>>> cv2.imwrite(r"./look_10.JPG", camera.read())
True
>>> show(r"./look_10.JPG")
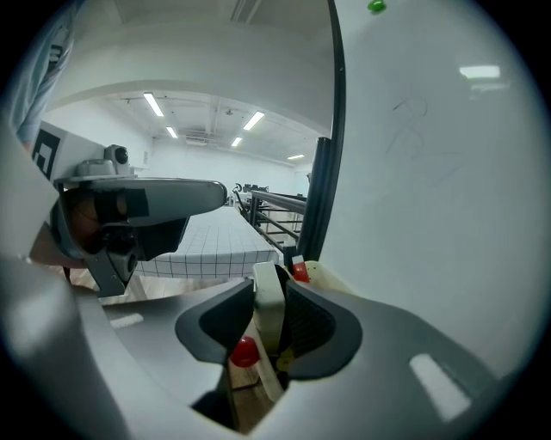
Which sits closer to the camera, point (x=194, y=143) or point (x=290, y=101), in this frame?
Point (x=290, y=101).
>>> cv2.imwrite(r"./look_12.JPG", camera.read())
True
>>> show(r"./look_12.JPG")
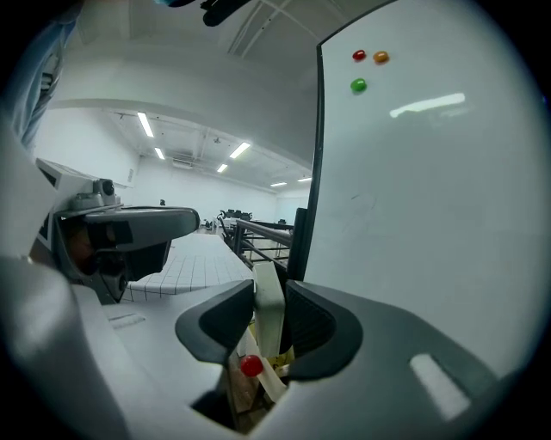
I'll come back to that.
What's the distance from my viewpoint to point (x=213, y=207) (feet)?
17.1 feet.
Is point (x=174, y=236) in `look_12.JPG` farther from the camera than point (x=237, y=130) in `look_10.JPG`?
No.
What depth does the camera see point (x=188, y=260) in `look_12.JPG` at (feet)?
2.5 feet.
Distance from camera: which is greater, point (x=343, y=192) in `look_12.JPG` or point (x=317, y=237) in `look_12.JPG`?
Point (x=317, y=237) in `look_12.JPG`.
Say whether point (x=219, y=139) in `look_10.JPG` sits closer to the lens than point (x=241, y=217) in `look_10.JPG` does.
No.
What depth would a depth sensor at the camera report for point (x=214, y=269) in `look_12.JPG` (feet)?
2.4 feet.
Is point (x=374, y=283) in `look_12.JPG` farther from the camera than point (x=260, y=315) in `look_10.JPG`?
Yes.
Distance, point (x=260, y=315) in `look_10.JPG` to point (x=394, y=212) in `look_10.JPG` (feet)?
0.5 feet.
